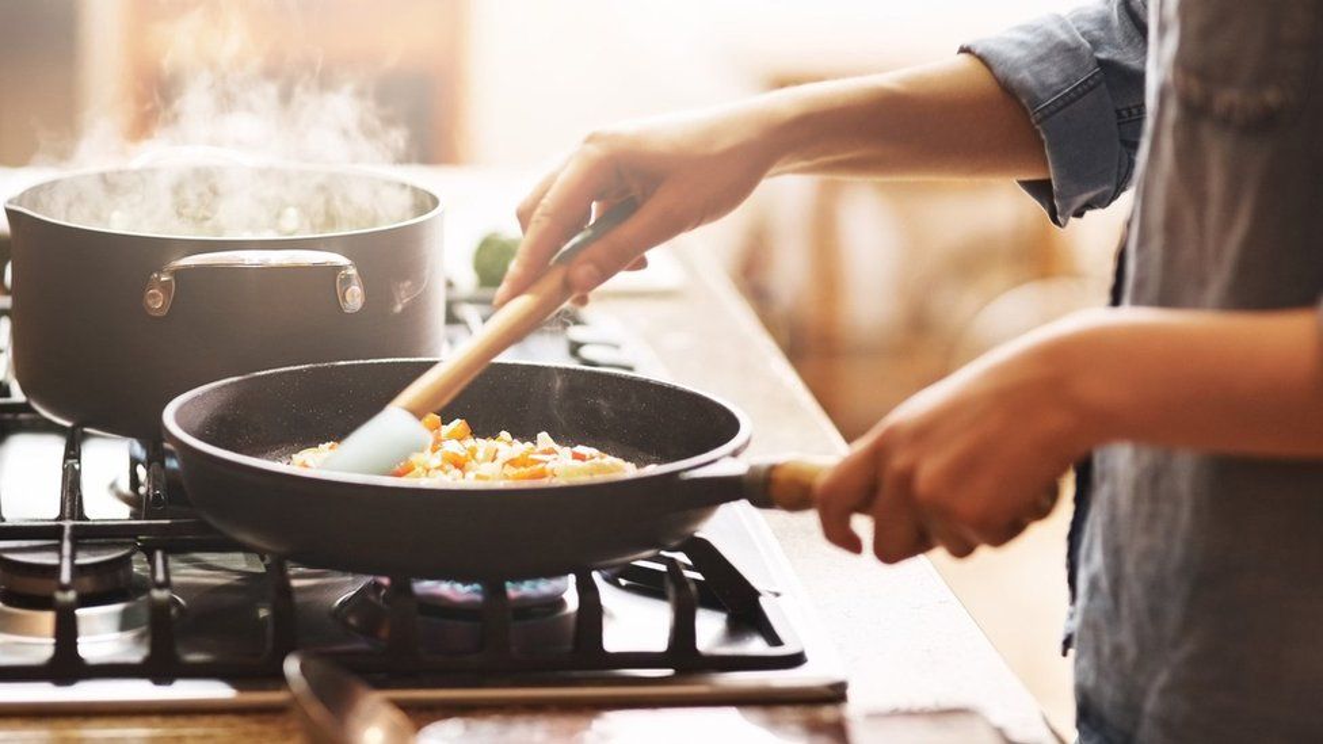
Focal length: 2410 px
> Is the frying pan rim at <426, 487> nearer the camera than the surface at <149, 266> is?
yes
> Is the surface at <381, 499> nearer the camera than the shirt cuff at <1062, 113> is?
yes
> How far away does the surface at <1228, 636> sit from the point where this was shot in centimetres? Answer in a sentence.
It's roughly 107.2 centimetres from the lens.
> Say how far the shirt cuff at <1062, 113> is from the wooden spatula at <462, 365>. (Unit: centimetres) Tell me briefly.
Around 34.8 centimetres.
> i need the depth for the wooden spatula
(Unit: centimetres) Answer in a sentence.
It's roughly 120.4 centimetres from the lens.
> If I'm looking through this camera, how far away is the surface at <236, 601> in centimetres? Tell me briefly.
Around 119.2 centimetres.
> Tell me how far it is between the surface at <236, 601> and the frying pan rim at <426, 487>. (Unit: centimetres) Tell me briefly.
~16.4 centimetres
